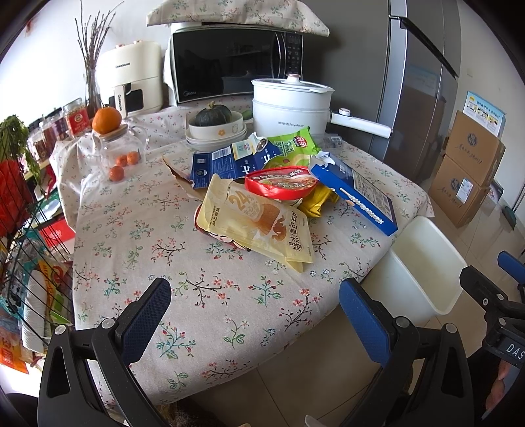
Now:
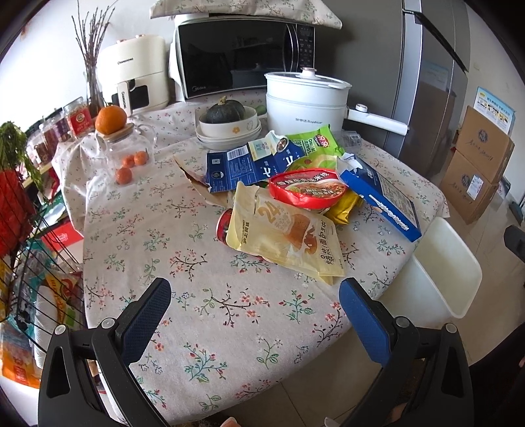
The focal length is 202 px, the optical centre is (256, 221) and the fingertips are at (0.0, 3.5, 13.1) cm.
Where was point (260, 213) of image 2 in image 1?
[230, 201]
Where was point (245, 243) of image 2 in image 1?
[214, 225]
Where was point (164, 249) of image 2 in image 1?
[148, 238]
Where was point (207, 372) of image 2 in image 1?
[176, 349]
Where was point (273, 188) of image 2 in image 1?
[247, 181]
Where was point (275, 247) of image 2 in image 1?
[242, 230]
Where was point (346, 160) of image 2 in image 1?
[320, 158]
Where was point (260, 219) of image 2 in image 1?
[230, 206]
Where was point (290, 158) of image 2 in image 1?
[267, 156]
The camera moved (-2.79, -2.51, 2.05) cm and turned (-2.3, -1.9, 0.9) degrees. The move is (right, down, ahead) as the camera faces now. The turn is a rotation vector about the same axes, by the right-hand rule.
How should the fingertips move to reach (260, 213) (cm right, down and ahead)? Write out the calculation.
Match in image 1: (230, 201)
Lens distortion: small
Without the rotation = (230, 201) rotated by (2.3, 1.9, -0.9) degrees = (236, 193)
Disparity in x = 236 − 260 = -24 px
Pixels from centre = 236 − 256 = -20 px
Depth = (focal length × move right − pixels from centre × move ahead) ÷ disparity = (202 × (-2.79) − (-20) × 2.05) ÷ (-24) = (-563.58 − (-41)) ÷ (-24) = -522.58 ÷ (-24) = 21.8 cm
Right of the camera = (x − centre x) × depth ÷ focal length = (260 − 256) × 21.8 ÷ 202 = 0.4 cm
Down from the camera = (y − centre y) × depth ÷ focal length = (213 − 221) × 21.8 ÷ 202 = -0.9 cm
From the fingertips = (right, down, depth) − fingertips = (0.4, -0.9, 21.8) − (0.0, 3.5, 13.1) = (0.4, -4.4, 8.7) cm
If I closed now, would that point be between the fingertips? no
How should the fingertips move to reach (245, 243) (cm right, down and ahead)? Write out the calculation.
Match in image 1: (214, 225)
Lens distortion: small
Without the rotation = (214, 225) rotated by (2.3, 1.9, -0.9) degrees = (221, 217)
Disparity in y = 217 − 243 = -26 px
Pixels from centre = 217 − 221 = -4 px
Depth = (focal length × move down − pixels from centre × move ahead) ÷ disparity = (202 × (-2.51) − (-4) × 2.05) ÷ (-26) = (-507.02 − (-8.2)) ÷ (-26) = -498.82 ÷ (-26) = 19.2 cm
Right of the camera = (x − centre x) × depth ÷ focal length = (245 − 256) × 19.2 ÷ 202 = -1.0 cm
Down from the camera = (y − centre y) × depth ÷ focal length = (243 − 221) × 19.2 ÷ 202 = 2.1 cm
From the fingertips = (right, down, depth) − fingertips = (-1.0, 2.1, 19.2) − (0.0, 3.5, 13.1) = (-1.0, -1.4, 6.1) cm
If I closed now, would that point be between the fingertips? no
